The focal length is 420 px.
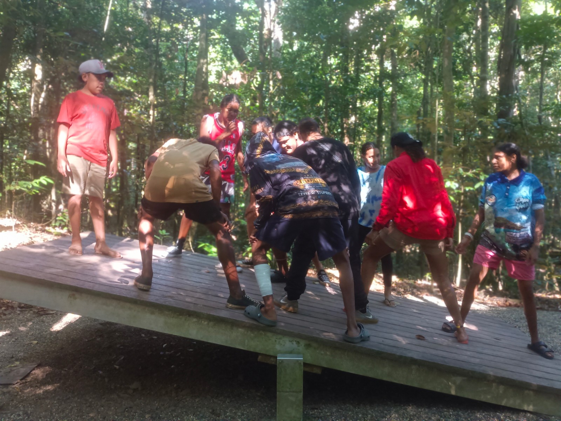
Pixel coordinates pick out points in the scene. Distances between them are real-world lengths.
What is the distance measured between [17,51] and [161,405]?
823 cm

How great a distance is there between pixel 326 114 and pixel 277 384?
7.71 m

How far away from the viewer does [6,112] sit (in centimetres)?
827

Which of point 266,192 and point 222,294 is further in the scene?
point 222,294

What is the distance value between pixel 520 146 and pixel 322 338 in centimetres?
671

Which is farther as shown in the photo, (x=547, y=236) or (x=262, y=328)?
(x=547, y=236)

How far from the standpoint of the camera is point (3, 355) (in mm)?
4266

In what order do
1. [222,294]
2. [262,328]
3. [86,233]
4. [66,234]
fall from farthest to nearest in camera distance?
[66,234], [86,233], [222,294], [262,328]

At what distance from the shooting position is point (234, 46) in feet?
48.8

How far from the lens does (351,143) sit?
34.4ft

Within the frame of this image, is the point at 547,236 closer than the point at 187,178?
No

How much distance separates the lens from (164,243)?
10.0m

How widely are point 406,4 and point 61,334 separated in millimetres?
6841

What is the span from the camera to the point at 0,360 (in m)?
4.14

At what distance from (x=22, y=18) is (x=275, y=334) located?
26.6 ft

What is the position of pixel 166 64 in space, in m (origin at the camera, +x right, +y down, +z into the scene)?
(-3.57, -4.57, 13.24)

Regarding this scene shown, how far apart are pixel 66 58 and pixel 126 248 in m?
5.44

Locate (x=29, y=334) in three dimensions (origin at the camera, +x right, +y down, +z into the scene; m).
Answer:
(-2.90, 1.43, 4.86)

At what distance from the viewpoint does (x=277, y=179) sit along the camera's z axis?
3.29 metres

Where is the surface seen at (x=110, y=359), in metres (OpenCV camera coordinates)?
(-1.78, 1.56, 4.43)

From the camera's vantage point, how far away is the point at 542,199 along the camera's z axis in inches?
149

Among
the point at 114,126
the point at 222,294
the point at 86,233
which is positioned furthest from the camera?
the point at 86,233

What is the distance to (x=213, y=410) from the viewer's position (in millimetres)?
3385
